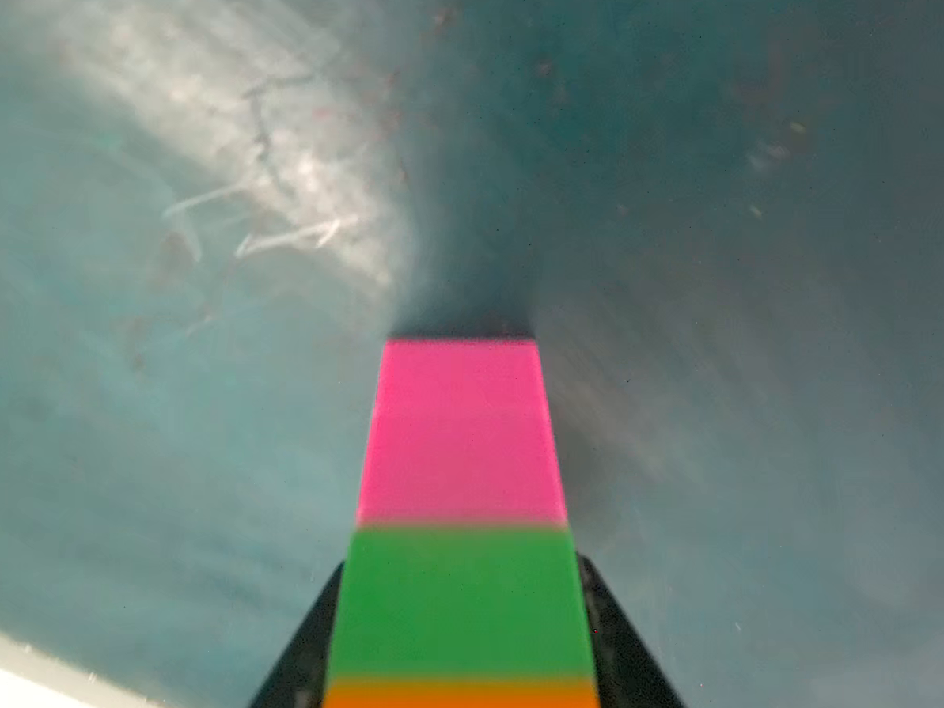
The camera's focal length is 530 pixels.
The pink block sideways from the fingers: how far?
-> Right 0.3 cm
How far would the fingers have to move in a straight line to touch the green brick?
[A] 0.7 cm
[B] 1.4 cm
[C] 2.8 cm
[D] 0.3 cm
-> C
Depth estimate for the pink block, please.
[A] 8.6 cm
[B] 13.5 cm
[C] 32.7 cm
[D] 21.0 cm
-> A
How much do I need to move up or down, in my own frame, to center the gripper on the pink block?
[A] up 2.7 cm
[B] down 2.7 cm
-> A
